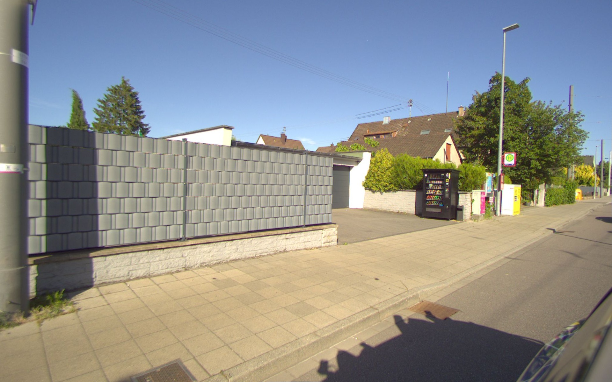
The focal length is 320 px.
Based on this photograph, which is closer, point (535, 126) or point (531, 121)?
point (531, 121)

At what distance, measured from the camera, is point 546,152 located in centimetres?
2175

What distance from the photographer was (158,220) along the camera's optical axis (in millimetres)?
4498

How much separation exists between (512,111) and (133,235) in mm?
24728

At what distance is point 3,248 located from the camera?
2924 mm

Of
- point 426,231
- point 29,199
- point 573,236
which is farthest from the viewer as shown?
point 573,236

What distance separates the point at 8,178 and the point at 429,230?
9557mm

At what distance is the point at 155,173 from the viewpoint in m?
4.42

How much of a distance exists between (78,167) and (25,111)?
3.02 ft

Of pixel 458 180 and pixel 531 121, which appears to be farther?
pixel 531 121

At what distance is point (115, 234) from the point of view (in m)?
4.14

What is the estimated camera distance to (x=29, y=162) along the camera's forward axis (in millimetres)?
3533

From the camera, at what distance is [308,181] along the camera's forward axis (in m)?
6.52

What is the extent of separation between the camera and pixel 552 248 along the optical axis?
8.22 metres

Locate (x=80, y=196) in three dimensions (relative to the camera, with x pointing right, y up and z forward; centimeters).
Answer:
(-271, -11, 388)

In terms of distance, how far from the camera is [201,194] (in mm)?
4930

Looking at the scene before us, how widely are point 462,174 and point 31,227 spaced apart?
13504mm

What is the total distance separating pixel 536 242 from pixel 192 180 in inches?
380

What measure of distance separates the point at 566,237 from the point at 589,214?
12529 millimetres

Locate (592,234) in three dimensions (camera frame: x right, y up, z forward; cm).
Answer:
(991, -154, 1080)

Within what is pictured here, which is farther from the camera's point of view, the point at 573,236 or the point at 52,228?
the point at 573,236

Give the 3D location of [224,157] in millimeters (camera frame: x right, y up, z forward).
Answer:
(-1266, 476, 5169)

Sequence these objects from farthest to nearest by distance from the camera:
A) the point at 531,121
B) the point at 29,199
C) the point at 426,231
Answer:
the point at 531,121 → the point at 426,231 → the point at 29,199
